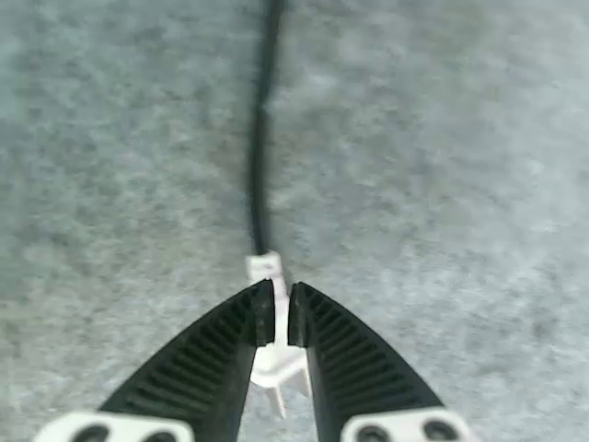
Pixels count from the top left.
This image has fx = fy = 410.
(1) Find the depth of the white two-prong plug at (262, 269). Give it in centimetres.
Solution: Roughly 13.9cm.
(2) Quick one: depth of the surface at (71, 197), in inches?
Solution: Roughly 4.5in.
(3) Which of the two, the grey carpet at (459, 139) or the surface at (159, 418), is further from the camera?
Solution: The grey carpet at (459, 139).
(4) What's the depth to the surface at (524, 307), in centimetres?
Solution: Roughly 18.3cm.
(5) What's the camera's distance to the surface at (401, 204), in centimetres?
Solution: Roughly 14.5cm.
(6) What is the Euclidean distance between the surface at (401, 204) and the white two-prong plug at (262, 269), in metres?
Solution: Roughly 0.053m.
